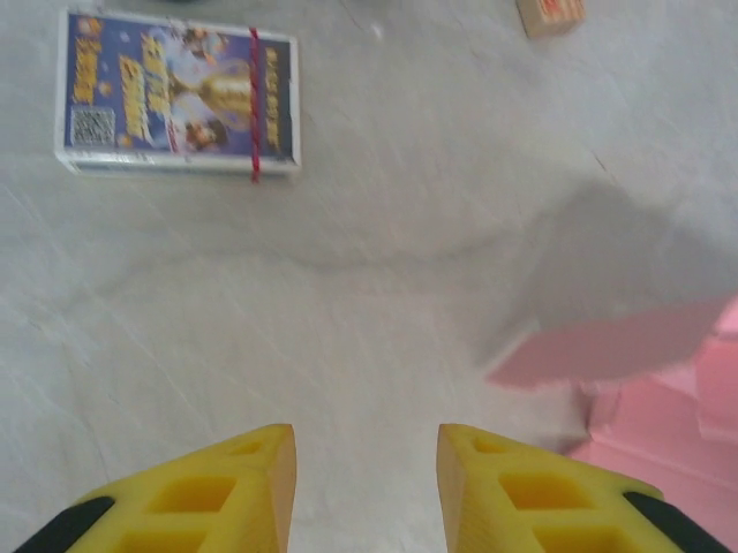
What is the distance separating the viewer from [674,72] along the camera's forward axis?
274mm

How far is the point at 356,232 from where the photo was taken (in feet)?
0.67

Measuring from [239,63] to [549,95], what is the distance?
166 millimetres

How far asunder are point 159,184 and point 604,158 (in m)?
0.23

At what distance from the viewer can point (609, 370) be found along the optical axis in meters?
0.14

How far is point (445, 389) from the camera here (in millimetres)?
208

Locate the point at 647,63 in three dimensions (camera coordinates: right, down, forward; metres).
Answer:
(0.171, -0.129, 0.269)

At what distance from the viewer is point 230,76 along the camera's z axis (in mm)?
179

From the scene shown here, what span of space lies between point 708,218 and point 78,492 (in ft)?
1.14

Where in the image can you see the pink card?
(646, 381)

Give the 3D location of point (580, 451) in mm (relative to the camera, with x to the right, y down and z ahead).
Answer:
(108, 86, 223)

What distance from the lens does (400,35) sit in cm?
22.4

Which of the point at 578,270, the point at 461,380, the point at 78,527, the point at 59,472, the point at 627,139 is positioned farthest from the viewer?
the point at 627,139

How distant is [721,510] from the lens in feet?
0.79

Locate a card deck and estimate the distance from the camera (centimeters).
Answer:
[179, 93], 17.3 centimeters

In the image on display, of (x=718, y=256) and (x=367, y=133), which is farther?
(x=718, y=256)

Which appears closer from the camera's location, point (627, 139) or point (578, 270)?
point (578, 270)

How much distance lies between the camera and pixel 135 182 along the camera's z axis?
0.596ft

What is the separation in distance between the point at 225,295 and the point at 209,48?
99 millimetres
